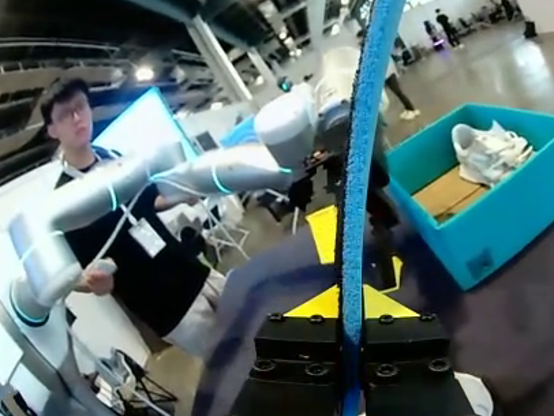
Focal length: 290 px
Query: What's the distance from my viewpoint to the spot at (532,139)? Use centimeters. Just the number.
Result: 35.4
Query: For the spot at (437,12) and the spot at (475,254), whose distance to the camera is larger?
Result: spot at (437,12)
Query: In this picture, how far from the camera is the spot at (479,319)? Use centimeters. Just the number.
Result: 30.4
Query: Depth comparison between the spot at (269,21) and the spot at (137,348): which is farther?
Result: spot at (269,21)
Query: Tell me how far into the scene the spot at (284,300) sits, measured from the camera. Use centimeters. Just the number.
Result: 69.6
